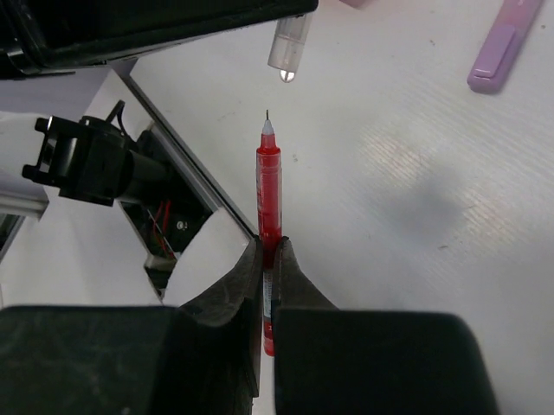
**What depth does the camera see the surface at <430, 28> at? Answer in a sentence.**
The z-distance from the camera to the surface at <430, 28> is 0.296 meters.

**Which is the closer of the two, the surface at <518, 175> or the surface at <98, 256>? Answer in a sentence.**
Weighing the surface at <518, 175> against the surface at <98, 256> for camera distance, the nearer is the surface at <518, 175>.

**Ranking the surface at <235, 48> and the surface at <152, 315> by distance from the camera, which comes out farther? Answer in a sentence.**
Comparing how far the surface at <235, 48> and the surface at <152, 315> are from the camera, the farther is the surface at <235, 48>.

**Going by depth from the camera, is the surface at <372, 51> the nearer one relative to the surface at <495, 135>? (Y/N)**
N.

